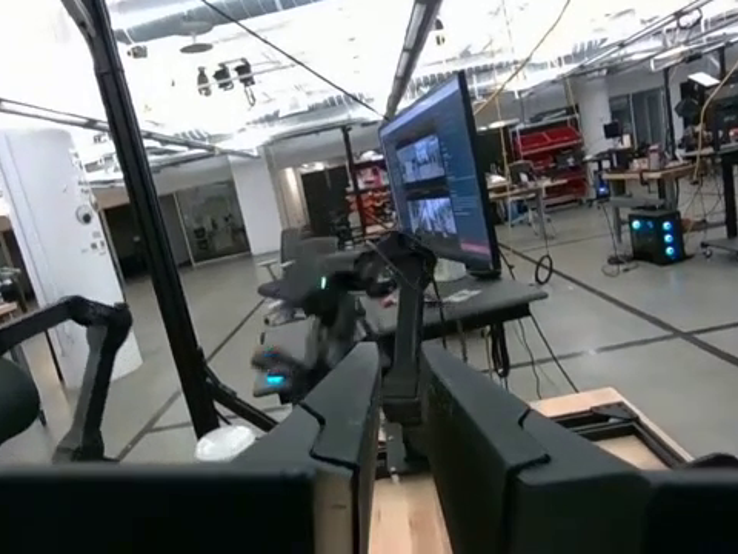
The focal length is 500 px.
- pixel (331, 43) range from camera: 183.2 in
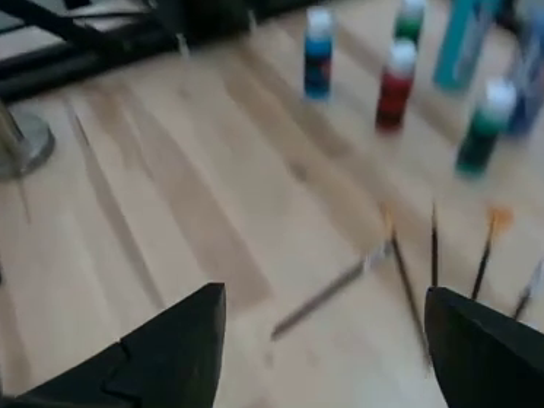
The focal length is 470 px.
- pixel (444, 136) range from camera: 21.5 in
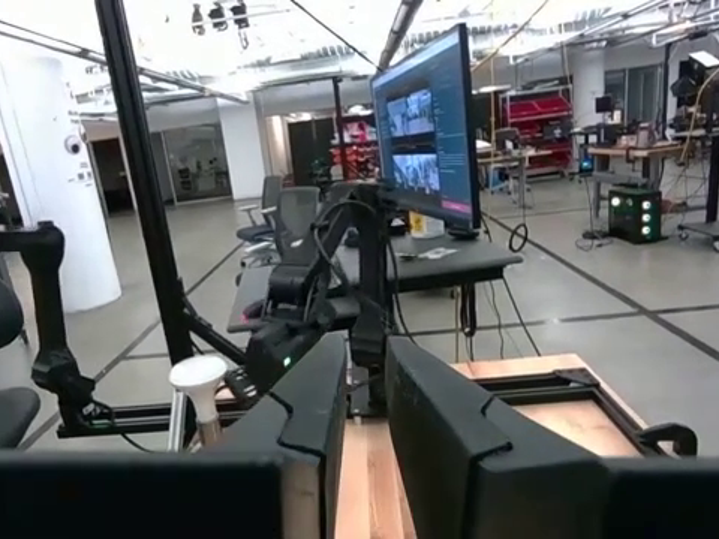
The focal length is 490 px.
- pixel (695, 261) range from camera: 163.4 in
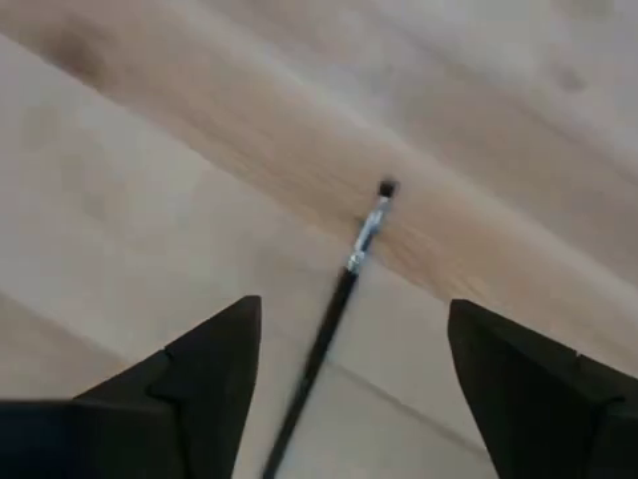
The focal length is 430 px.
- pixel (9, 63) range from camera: 6.5 in
